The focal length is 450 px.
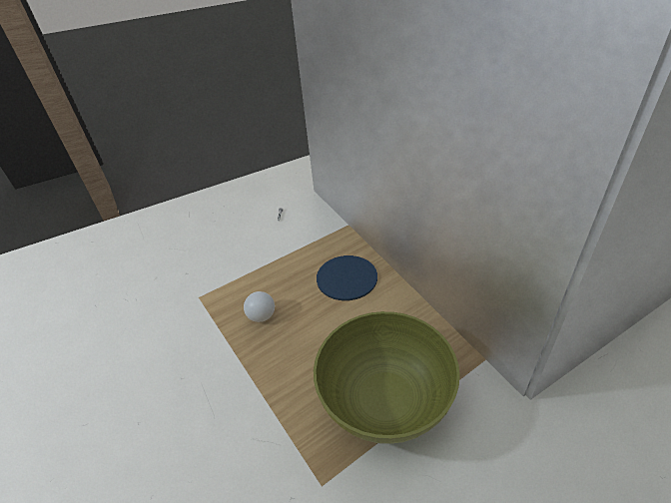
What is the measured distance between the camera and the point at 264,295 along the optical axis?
58.2 cm

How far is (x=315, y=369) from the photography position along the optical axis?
46.8 cm

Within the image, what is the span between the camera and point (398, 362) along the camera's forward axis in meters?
0.53

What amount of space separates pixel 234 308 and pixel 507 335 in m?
0.36

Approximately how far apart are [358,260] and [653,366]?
1.294ft

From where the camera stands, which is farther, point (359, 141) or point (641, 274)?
point (359, 141)

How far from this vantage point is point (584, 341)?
470 millimetres

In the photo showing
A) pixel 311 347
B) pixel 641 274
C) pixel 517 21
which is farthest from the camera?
pixel 311 347

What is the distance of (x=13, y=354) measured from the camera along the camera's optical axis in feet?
1.94

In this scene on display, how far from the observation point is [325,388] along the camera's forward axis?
1.571 ft

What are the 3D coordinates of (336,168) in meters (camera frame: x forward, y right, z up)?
(0.695, 0.002, 0.129)

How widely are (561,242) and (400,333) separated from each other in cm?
22.5

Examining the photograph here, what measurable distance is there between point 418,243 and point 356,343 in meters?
0.15

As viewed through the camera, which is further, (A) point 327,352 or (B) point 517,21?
(A) point 327,352

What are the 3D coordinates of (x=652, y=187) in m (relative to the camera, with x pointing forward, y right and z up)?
(0.328, 0.242, 0.049)

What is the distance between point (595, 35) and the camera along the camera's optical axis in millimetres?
272

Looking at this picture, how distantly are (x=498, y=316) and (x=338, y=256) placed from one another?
0.896ft

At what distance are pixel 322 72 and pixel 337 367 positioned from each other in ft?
1.29

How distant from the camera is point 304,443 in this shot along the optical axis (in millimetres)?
471

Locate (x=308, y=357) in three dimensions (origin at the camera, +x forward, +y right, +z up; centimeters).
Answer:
(55.1, -3.3, -13.0)

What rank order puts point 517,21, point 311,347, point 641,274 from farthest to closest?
point 311,347 > point 641,274 > point 517,21

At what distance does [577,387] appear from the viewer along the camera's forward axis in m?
0.49
